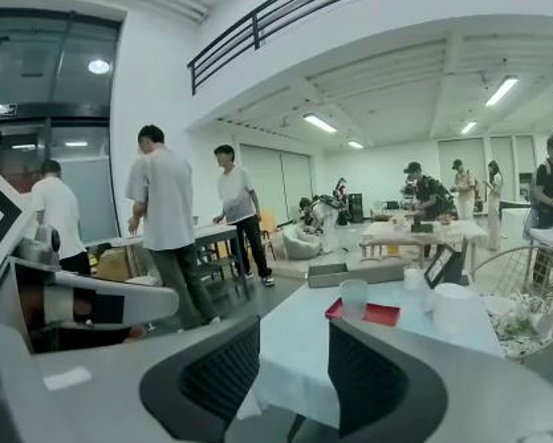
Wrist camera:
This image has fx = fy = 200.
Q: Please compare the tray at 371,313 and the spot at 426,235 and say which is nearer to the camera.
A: tray at 371,313
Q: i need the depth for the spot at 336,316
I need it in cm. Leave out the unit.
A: 51.6
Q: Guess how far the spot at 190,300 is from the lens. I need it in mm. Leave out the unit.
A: 1376
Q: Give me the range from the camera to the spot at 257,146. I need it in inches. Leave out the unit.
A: 181.9
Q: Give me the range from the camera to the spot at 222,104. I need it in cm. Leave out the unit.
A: 249.2
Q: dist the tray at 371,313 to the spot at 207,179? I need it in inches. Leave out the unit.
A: 141.9
